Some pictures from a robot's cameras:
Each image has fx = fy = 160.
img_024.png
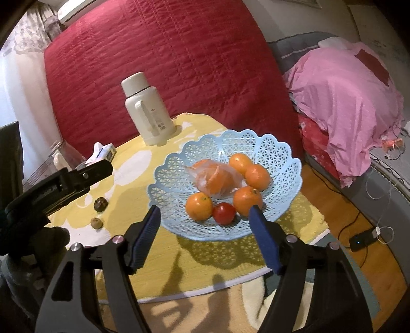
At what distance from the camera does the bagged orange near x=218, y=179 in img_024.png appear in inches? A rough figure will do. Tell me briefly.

Maybe 8 inches.

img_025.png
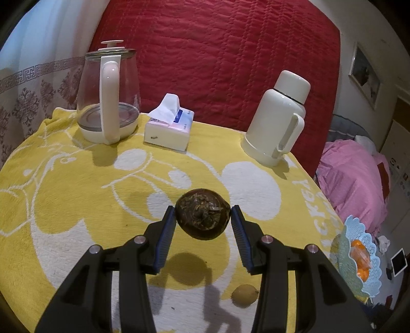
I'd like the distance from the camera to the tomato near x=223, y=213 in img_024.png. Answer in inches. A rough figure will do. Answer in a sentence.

It's 7 inches away.

